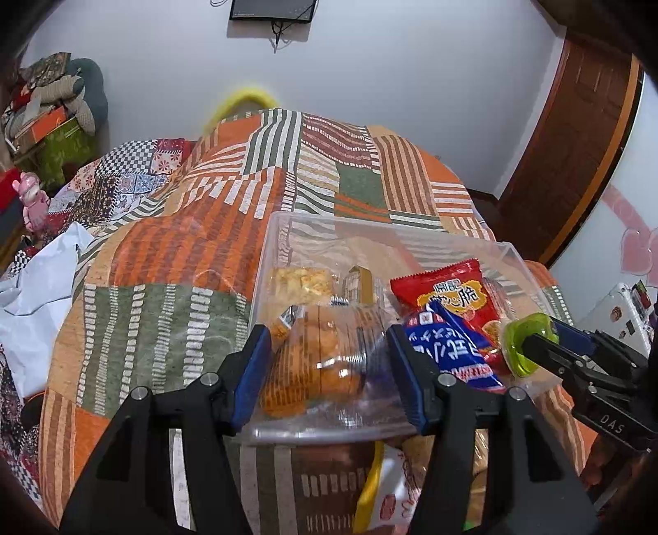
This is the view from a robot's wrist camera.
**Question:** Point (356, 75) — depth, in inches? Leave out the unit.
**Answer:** 42.6

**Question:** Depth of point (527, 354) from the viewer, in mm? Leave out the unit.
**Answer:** 126

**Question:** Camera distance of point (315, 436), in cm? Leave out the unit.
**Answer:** 8.9

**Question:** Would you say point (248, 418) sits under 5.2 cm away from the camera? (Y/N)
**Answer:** N

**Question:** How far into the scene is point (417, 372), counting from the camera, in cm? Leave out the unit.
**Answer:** 7.8

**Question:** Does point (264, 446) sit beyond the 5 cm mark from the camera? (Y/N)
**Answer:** Y

